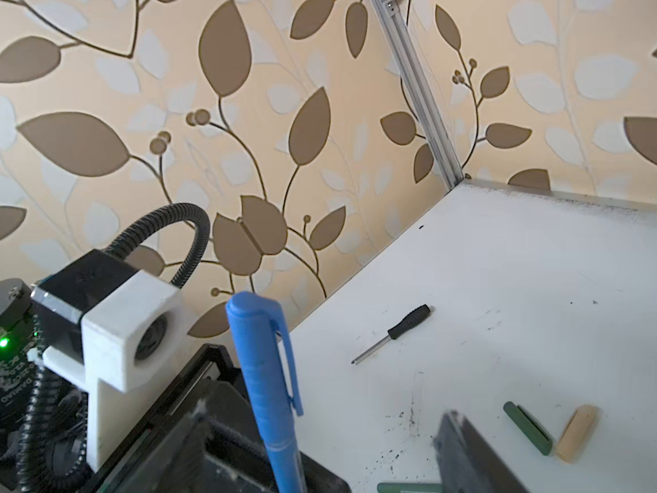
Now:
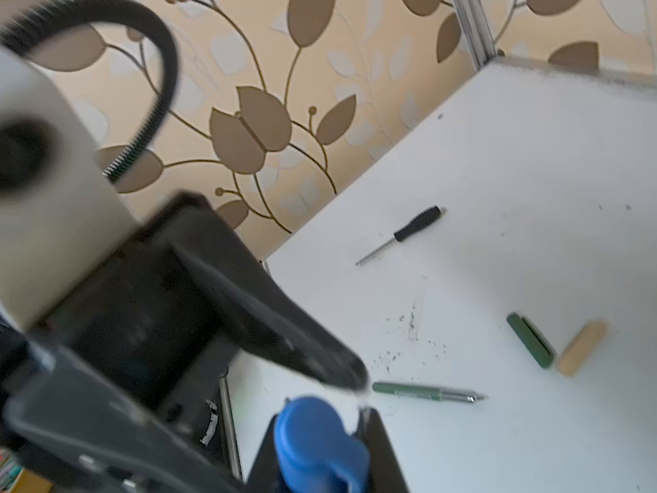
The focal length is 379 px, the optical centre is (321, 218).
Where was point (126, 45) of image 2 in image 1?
[147, 157]
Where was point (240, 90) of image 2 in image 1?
[243, 198]
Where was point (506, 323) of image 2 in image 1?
[503, 412]
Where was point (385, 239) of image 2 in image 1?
[379, 337]
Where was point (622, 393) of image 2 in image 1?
[620, 474]
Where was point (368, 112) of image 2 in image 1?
[356, 222]
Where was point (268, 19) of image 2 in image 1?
[272, 141]
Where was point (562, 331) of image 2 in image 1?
[557, 417]
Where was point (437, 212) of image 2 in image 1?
[427, 310]
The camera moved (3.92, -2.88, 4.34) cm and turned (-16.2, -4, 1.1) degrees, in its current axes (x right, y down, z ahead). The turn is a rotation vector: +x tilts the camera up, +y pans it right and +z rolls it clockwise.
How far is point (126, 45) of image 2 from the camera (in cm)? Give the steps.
Same point in image 1: (147, 157)
Lens distortion: small, but non-square pixels can throw off triangulation
Depth by eye ≈ 58.7 cm
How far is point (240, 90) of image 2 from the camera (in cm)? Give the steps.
Same point in image 1: (243, 198)
Lens distortion: small, but non-square pixels can throw off triangulation
Depth by eye ≈ 67.2 cm
